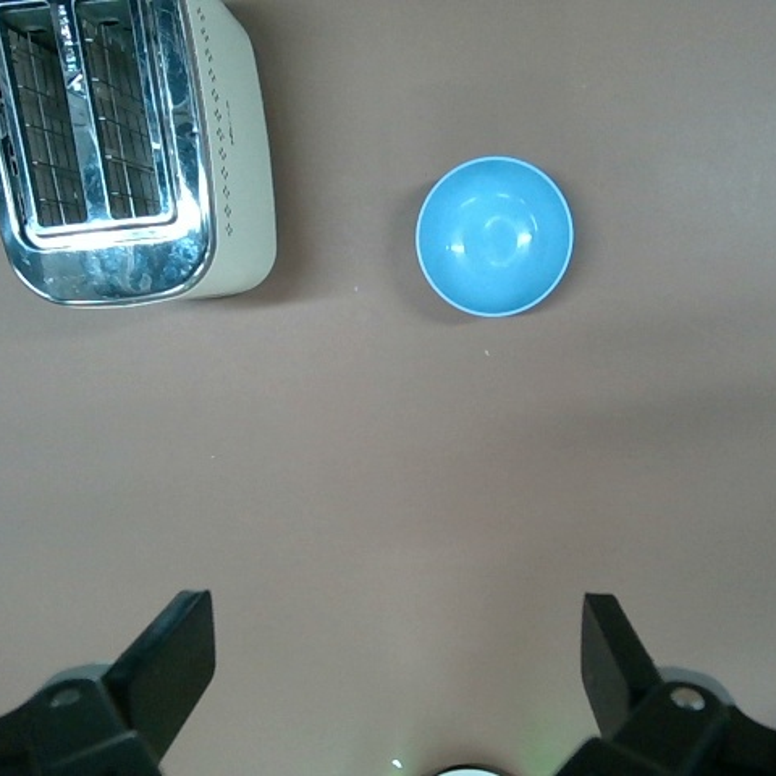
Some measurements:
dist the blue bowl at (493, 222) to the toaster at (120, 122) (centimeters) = 31.1
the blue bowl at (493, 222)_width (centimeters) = 13.8
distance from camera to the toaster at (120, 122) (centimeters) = 44.7
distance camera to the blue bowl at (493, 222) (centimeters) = 57.7
